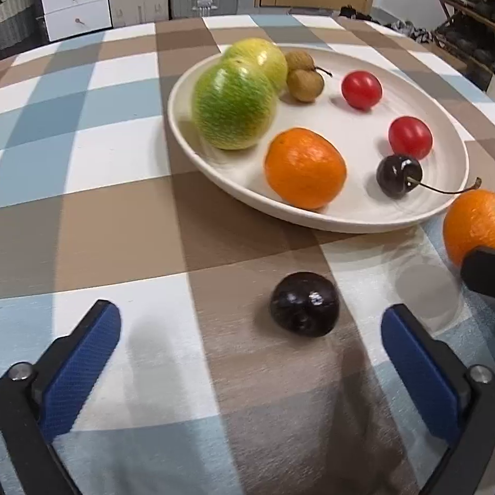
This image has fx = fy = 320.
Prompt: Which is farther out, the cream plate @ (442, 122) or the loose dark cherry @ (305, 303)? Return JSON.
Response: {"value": "cream plate"}

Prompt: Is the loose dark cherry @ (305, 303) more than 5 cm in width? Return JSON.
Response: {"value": false}

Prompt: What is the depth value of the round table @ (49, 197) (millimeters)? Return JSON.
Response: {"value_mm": 164}

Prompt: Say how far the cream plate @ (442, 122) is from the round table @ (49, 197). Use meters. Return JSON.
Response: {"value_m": 0.271}

